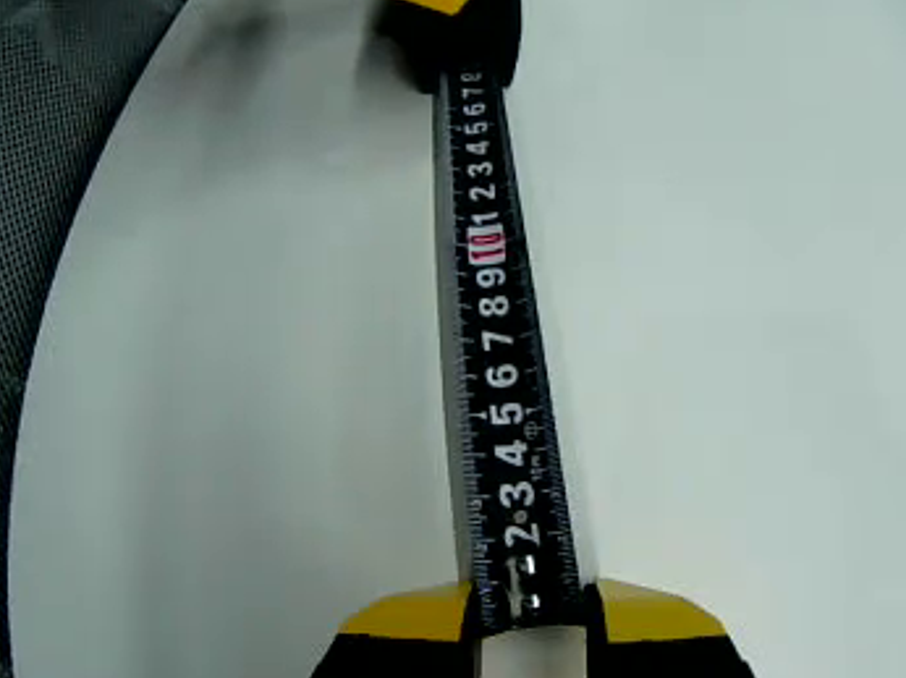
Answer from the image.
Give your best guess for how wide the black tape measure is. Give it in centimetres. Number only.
2.3

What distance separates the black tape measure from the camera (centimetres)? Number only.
12.1

